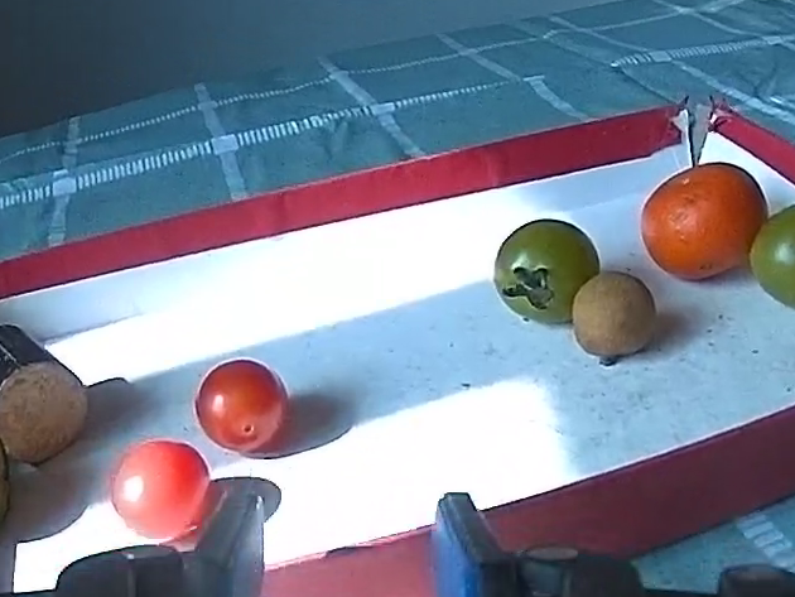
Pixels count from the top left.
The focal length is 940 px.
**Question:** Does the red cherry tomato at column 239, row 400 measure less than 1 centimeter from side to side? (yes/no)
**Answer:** No.

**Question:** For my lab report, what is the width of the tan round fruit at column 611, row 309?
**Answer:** 3 centimeters.

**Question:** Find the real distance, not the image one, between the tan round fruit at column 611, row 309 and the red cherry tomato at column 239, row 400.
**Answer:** 11 centimeters.

